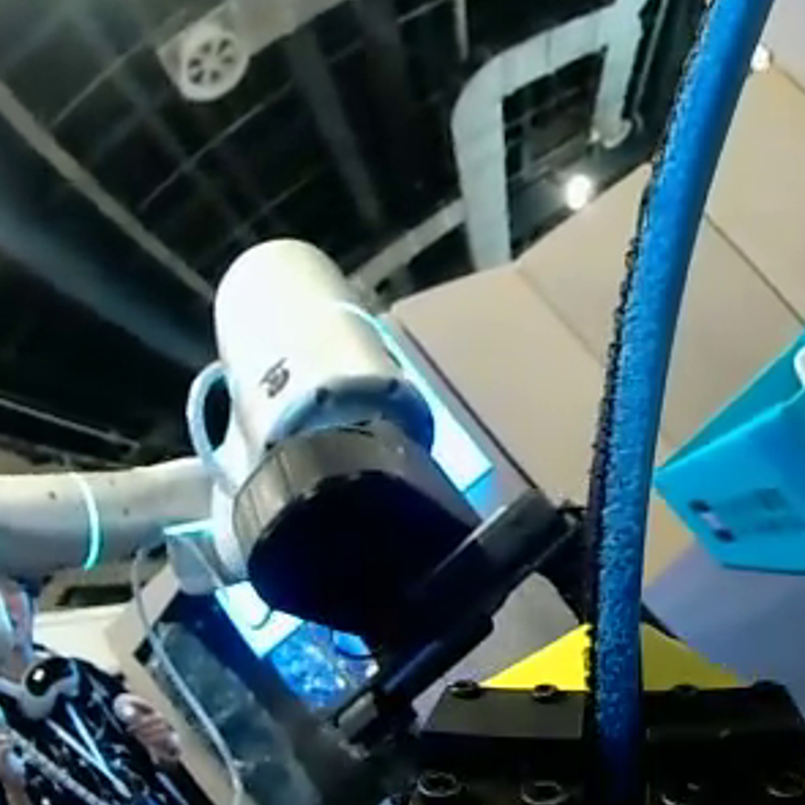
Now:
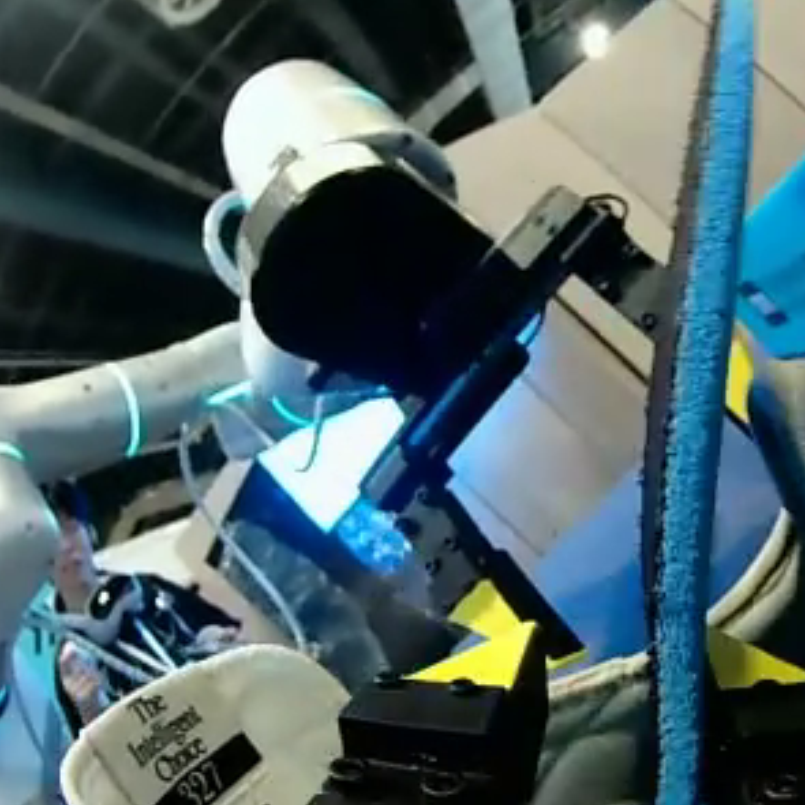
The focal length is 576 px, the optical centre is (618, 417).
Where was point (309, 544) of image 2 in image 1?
[239, 662]
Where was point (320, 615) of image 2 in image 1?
[243, 731]
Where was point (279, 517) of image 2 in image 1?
[212, 628]
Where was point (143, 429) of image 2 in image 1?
[101, 549]
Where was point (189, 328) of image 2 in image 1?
[150, 413]
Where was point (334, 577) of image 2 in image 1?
[261, 699]
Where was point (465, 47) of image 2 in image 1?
[454, 182]
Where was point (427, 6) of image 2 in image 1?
[424, 134]
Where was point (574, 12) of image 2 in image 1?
[563, 160]
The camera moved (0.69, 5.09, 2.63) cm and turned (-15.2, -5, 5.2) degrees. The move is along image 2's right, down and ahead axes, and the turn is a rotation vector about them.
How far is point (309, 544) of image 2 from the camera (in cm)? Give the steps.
Same point in image 1: (239, 662)
Lens distortion: too large to triangulate
Estimated depth ~ 215.6 cm
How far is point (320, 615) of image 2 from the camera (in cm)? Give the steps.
Same point in image 1: (243, 731)
Lens distortion: too large to triangulate
Estimated depth ~ 214.7 cm
